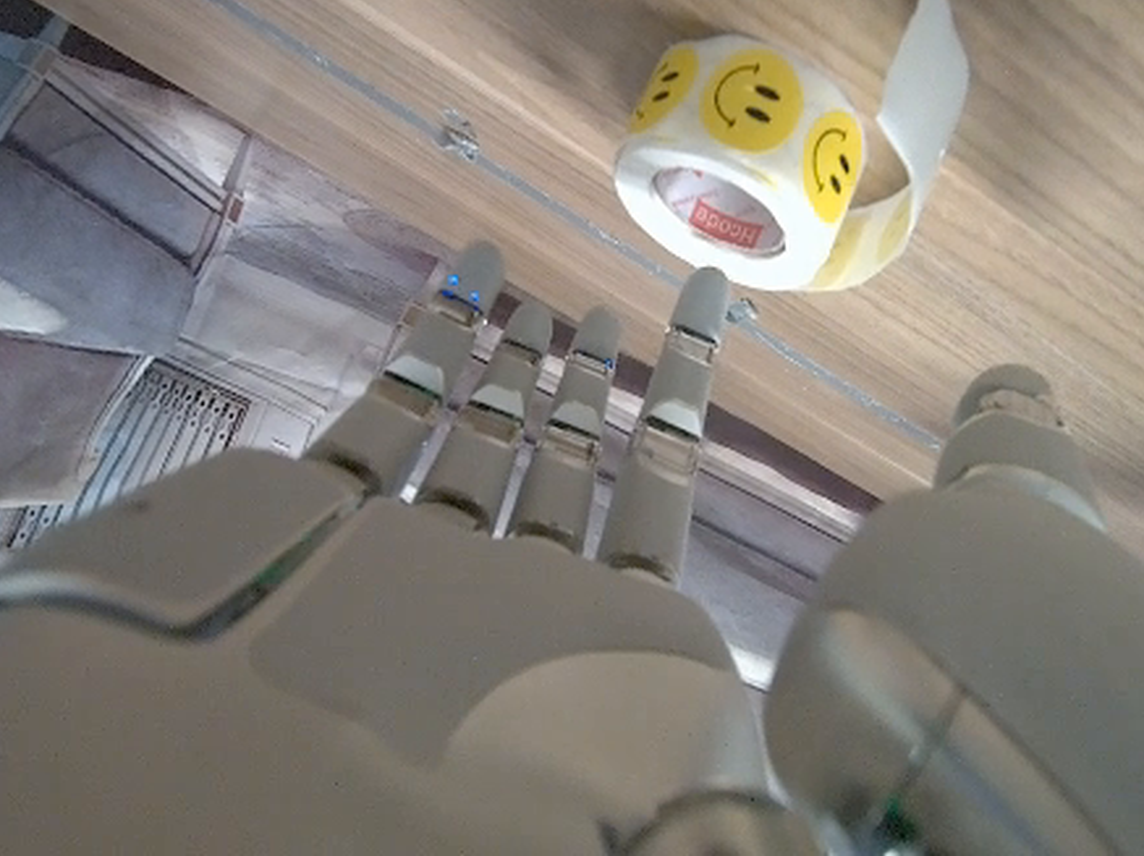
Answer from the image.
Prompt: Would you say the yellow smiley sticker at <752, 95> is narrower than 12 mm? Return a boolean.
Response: False

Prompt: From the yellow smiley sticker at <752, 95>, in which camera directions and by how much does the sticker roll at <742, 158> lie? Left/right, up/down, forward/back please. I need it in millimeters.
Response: left 3; down 14; back 1

